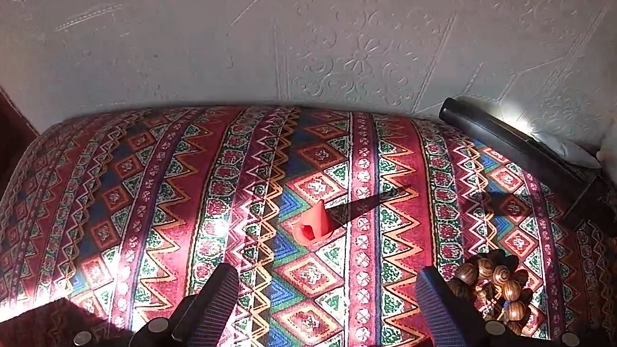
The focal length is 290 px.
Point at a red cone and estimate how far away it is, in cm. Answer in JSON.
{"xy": [314, 226], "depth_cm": 23.0}
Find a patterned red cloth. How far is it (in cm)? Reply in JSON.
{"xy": [119, 211], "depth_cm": 23.5}
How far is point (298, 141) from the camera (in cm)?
28.8
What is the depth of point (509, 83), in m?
0.29
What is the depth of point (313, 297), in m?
0.21
